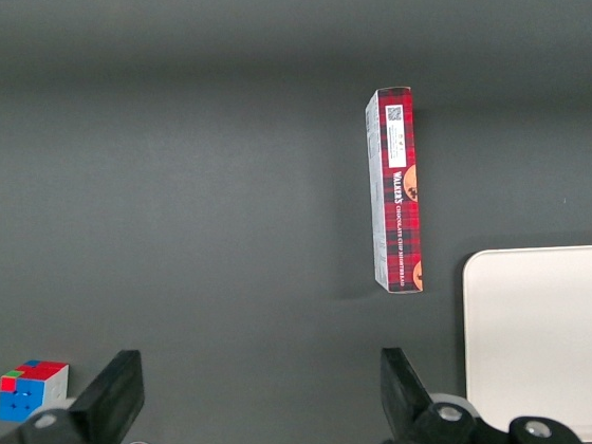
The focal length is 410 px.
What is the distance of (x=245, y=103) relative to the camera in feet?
1.823

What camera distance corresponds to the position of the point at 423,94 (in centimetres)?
55.9

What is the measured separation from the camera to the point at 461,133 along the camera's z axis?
1.838 feet

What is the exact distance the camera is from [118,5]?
0.552 meters

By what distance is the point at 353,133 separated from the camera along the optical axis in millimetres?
559

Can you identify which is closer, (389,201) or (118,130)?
(389,201)

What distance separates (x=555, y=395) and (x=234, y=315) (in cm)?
45.2

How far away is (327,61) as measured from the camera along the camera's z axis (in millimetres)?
556

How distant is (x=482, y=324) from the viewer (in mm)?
563

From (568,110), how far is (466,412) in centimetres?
59.6

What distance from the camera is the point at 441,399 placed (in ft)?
1.856

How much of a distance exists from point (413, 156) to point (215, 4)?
34.1 centimetres

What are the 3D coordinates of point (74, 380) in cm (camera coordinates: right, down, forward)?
(-30.6, 21.8, 55.9)

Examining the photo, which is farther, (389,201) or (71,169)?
(71,169)

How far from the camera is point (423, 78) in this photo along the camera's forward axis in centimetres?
55.8

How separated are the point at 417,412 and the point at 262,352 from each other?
0.475 m

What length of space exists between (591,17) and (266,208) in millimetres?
510

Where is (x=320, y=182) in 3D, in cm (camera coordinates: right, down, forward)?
(3.3, -5.4, 55.9)

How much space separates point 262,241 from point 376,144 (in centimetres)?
19.8

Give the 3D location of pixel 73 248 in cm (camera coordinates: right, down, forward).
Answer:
(-30.6, 3.7, 55.6)
